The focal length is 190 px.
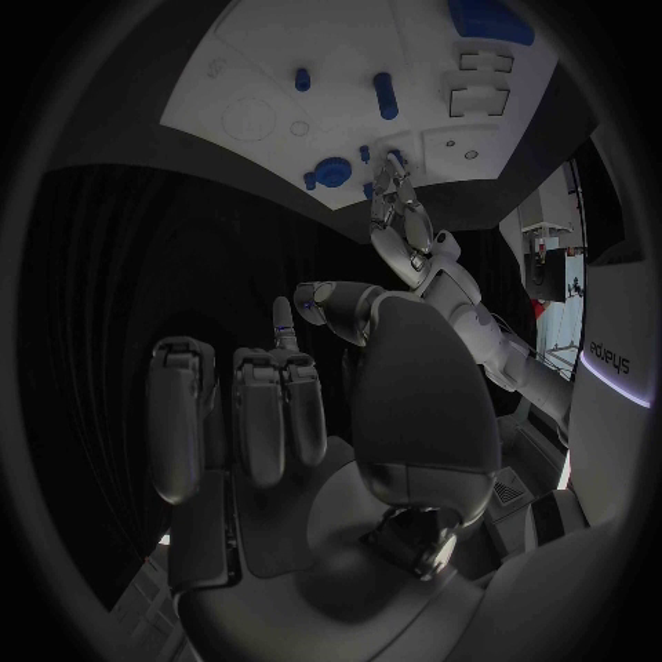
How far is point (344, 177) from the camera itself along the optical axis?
0.874 feet

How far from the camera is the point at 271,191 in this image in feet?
1.01

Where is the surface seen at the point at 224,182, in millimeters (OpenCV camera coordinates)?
(-174, -200, 246)

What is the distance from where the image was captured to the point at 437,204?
39.8cm

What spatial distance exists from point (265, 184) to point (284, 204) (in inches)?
3.72

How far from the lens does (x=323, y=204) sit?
0.40 meters

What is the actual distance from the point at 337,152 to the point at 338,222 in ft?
1.01

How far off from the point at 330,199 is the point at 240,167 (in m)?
0.21

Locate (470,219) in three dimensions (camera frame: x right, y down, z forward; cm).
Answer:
(48.5, -29.9, 46.8)

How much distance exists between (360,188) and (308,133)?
7.16 inches

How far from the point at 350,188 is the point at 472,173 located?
24.4 cm

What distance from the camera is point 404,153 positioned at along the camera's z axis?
8.55 inches

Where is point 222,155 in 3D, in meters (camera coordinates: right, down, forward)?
(-0.143, -0.193, 0.185)

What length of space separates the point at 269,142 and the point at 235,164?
2.59 inches

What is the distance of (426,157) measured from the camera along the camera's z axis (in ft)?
0.72

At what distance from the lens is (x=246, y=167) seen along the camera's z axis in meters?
0.23

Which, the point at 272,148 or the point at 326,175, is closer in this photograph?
the point at 272,148

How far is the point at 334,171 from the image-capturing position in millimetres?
253

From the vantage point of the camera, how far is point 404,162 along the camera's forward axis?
23.5 cm
